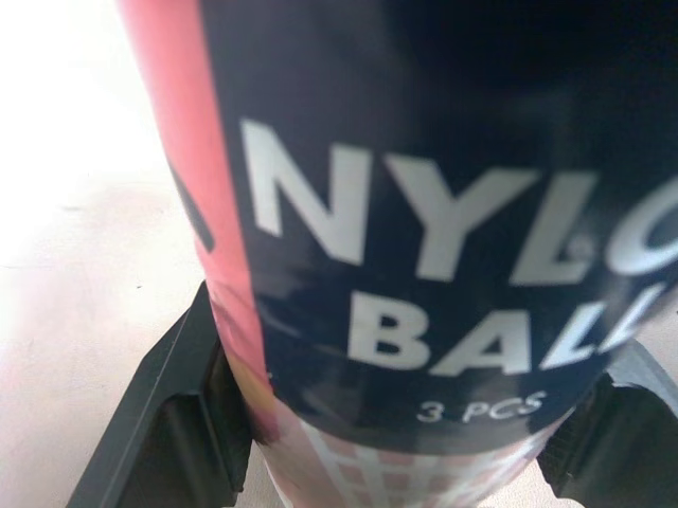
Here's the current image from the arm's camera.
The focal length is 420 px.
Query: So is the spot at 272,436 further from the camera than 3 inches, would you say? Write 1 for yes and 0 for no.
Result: 0
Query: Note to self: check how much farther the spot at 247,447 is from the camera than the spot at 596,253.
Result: The spot at 247,447 is farther by 0.9 inches.
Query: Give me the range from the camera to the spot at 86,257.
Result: The camera is 4.8 inches from the spot at 86,257.
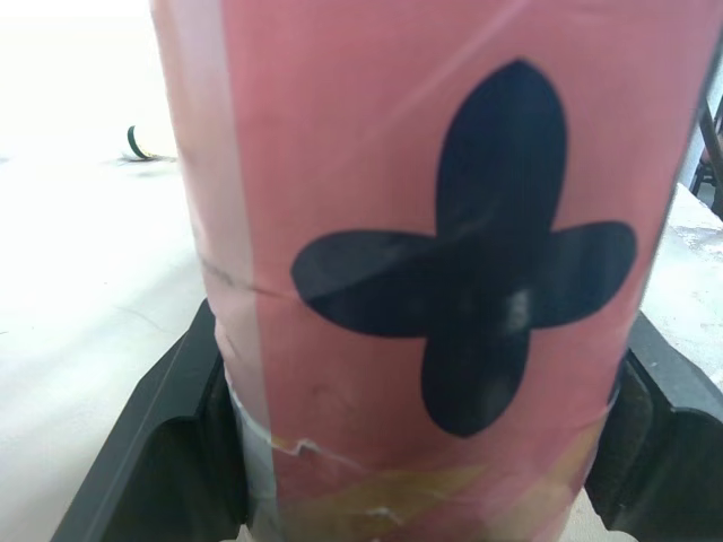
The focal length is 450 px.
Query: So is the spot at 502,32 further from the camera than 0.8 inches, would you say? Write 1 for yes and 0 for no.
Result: 1
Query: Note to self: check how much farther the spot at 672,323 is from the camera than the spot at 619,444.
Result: The spot at 672,323 is farther by 3.0 inches.
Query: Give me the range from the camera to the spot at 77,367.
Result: The camera is 5.3 inches from the spot at 77,367.
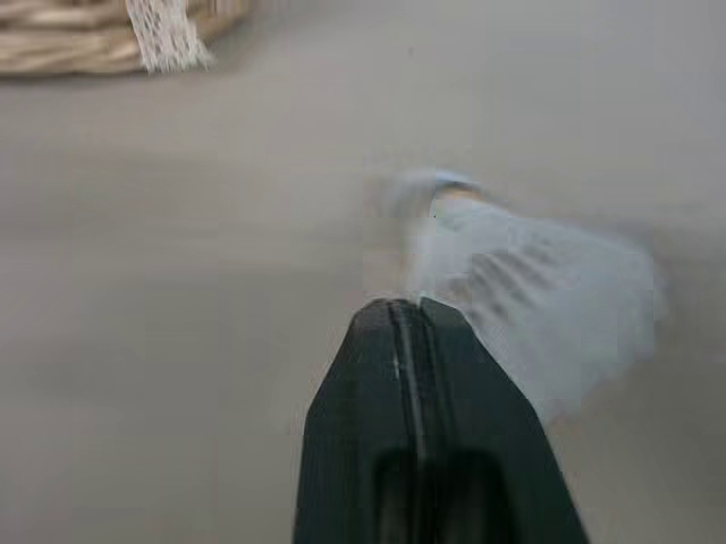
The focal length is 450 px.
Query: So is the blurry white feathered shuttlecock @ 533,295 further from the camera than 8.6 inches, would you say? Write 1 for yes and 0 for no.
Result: 0
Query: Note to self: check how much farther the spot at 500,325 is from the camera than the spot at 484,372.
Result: The spot at 500,325 is farther by 2.2 inches.
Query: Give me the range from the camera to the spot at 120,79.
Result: The camera is 8.6 inches from the spot at 120,79.
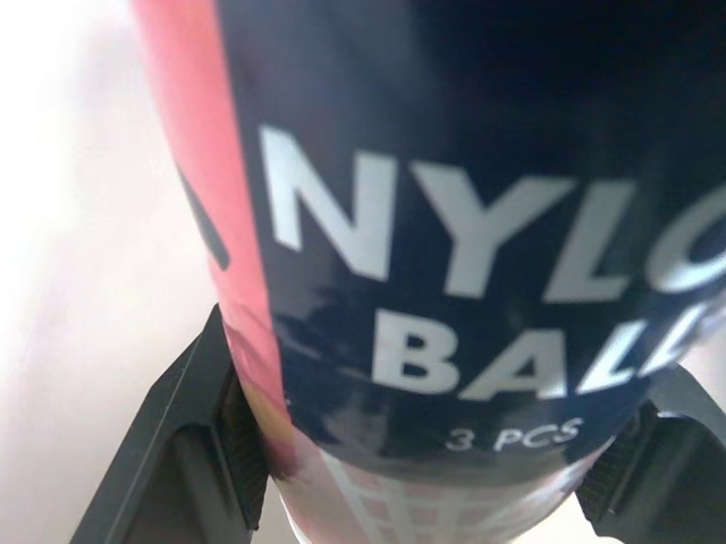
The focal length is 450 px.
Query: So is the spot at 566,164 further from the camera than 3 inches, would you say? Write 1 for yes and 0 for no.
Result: 0
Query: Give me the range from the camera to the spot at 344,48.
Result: The camera is 1.5 inches from the spot at 344,48.
